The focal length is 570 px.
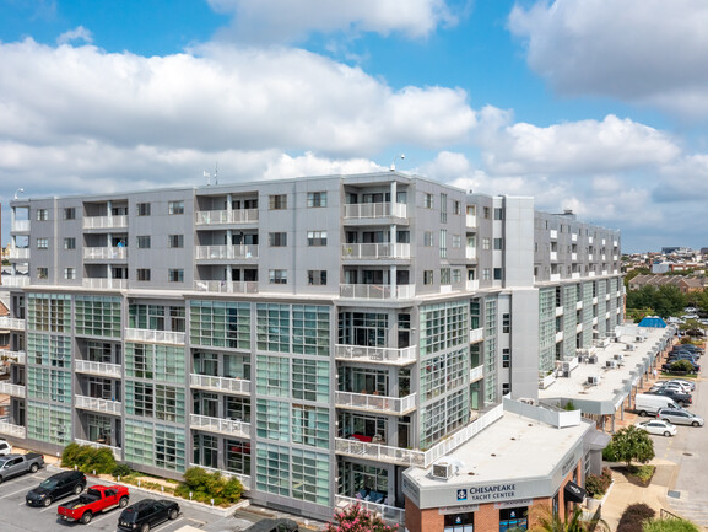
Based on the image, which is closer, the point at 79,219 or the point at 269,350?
the point at 269,350

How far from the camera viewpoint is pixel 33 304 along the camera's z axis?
47.8 metres

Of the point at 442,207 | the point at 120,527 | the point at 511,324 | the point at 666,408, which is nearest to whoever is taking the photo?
the point at 120,527

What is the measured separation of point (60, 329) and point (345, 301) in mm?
26525

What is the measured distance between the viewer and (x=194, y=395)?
133 ft

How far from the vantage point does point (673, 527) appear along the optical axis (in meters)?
27.3

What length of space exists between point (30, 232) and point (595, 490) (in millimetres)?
49413

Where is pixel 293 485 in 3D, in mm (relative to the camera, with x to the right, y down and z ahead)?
(-3809, 13894, 35997)

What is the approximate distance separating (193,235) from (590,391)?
131 feet

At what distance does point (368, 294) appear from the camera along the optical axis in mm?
35041

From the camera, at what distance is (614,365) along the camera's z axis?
68.1 meters

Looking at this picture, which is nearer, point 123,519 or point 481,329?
point 123,519

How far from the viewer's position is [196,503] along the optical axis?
36718 mm

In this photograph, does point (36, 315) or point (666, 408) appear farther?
point (666, 408)

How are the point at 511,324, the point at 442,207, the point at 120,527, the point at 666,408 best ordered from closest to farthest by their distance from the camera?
the point at 120,527 → the point at 442,207 → the point at 511,324 → the point at 666,408

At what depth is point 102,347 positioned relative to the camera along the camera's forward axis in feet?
151

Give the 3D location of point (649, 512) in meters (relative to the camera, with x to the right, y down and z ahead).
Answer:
(17.98, 15.01, 35.26)

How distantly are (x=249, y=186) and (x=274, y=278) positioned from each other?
659 centimetres

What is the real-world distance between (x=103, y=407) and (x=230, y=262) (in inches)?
634

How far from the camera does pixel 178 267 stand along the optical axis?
42.0m

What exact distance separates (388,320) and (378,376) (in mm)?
3794

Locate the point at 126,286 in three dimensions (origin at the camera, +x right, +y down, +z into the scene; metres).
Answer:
(-17.90, 1.65, 44.50)

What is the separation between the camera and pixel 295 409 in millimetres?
36249
